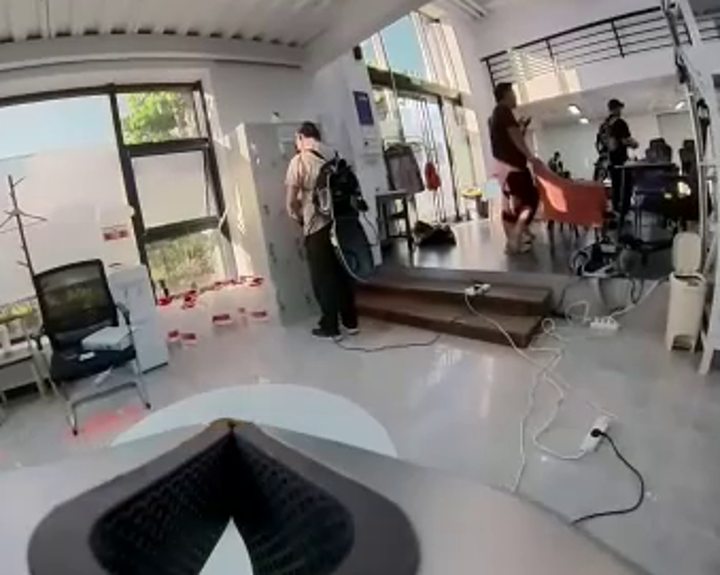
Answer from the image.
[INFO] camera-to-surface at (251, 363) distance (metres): 2.09
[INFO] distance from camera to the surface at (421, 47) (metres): 4.73
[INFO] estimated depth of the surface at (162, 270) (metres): 2.55
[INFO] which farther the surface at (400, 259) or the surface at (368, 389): surface at (400, 259)
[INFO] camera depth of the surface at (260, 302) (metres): 2.59
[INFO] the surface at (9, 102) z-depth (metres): 1.29
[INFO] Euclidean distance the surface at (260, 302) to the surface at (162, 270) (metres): 1.01
